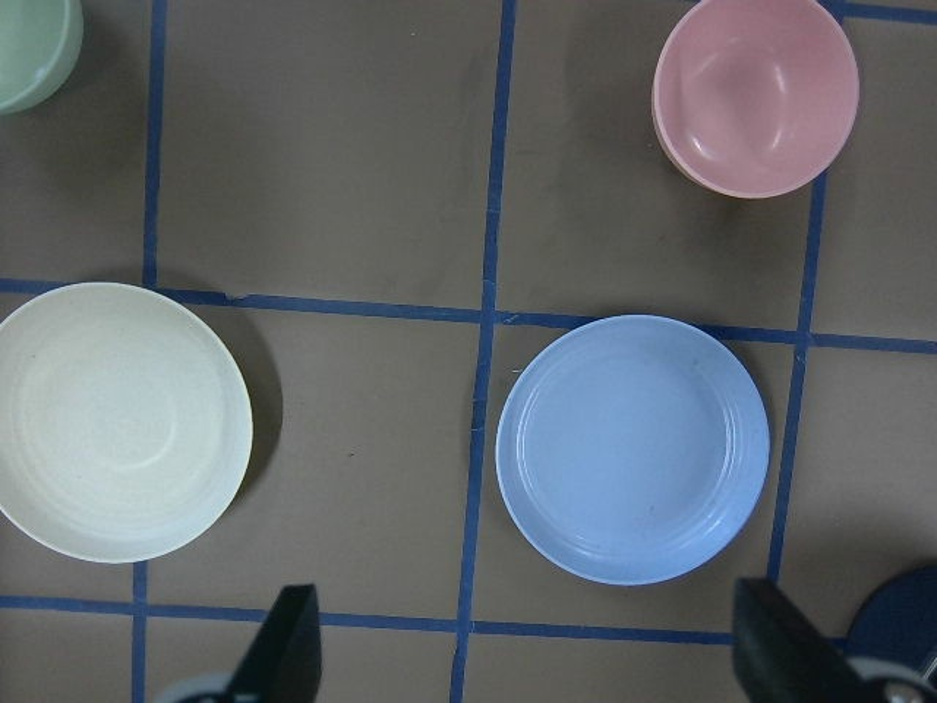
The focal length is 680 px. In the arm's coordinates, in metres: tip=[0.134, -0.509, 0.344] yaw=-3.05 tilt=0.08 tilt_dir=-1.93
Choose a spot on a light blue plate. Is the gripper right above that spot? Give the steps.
Light blue plate: pixel (633, 448)
Spot straight below the gripper: (472, 412)
Gap right in the image: about 0.121 m
Gap up in the image: about -0.030 m
Image right, in the arm's axes = (cos(yaw), sin(yaw)) = (cos(-3.05), sin(-3.05)) = (-0.996, -0.091)
Image up, in the arm's axes = (-sin(yaw), cos(yaw)) = (0.091, -0.996)
Move = gap right * image right + gap up * image up = 0.121 * (-0.996, -0.091) + (-0.030) * (0.091, -0.996) = (-0.123, 0.019) m
Target = tip + move = (0.134, -0.509) + (-0.123, 0.019) = (0.011, -0.490) m
Length of the move = sqrt((-0.123)^2 + 0.019^2) = 0.124 m
Lined up (within 0.02 m)? 0.124 >= 0.02, so no
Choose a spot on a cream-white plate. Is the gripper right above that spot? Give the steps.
Cream-white plate: pixel (119, 423)
Spot straight below the gripper: (472, 412)
Gap right in the image: about -0.258 m
Gap up in the image: about -0.001 m
Image right, in the arm's axes = (cos(yaw), sin(yaw)) = (cos(-3.05), sin(-3.05)) = (-0.996, -0.091)
Image up, in the arm's axes = (-sin(yaw), cos(yaw)) = (0.091, -0.996)
Move = gap right * image right + gap up * image up = -0.258 * (-0.996, -0.091) + (-0.001) * (0.091, -0.996) = (0.257, 0.024) m
Target = tip + move = (0.134, -0.509) + (0.257, 0.024) = (0.391, -0.485) m
Length of the move = sqrt(0.257^2 + 0.024^2) = 0.258 m
Lined up (within 0.02 m)? 0.258 >= 0.02, so no
